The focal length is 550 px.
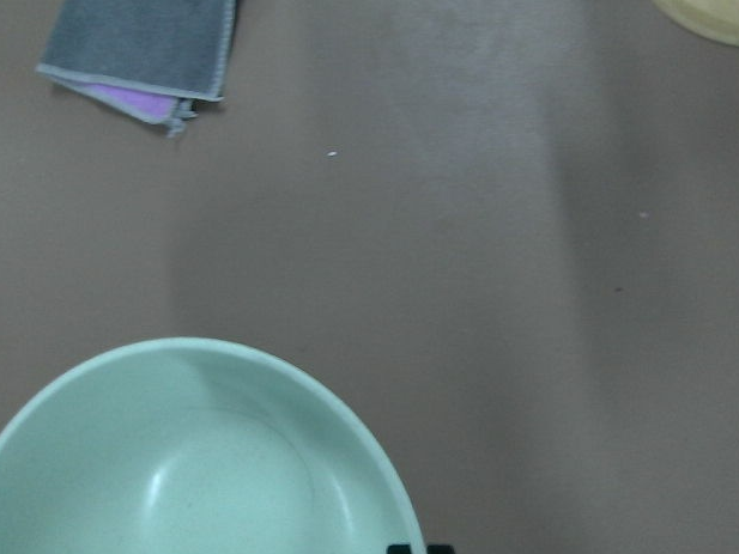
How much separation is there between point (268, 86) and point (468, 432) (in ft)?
0.805

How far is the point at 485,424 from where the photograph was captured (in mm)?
310

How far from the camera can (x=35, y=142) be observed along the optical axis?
386 mm

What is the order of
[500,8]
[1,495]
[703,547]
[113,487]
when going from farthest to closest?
[500,8] > [703,547] > [113,487] > [1,495]

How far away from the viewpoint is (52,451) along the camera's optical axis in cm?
19.4

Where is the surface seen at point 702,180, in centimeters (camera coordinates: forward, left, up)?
(29.9, -18.1, 5.3)

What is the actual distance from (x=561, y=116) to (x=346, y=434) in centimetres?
22.5

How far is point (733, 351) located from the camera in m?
0.289

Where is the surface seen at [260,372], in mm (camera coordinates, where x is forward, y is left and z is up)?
(192, 38, -33)

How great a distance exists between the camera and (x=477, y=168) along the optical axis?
324mm

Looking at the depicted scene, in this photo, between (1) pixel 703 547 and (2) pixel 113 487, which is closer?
(2) pixel 113 487

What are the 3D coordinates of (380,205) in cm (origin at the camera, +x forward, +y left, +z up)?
(33.3, -0.6, 4.3)

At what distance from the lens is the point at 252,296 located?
1.128 feet

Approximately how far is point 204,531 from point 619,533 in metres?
0.216

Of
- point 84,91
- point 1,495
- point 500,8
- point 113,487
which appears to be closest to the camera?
point 1,495

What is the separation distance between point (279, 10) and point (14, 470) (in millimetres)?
299

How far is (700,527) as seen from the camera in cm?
28.5

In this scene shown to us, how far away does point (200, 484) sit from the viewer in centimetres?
20.9

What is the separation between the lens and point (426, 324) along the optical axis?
0.321 meters

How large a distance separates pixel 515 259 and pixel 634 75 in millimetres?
123

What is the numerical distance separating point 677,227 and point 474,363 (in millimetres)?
132

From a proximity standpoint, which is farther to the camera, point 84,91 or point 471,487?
point 84,91
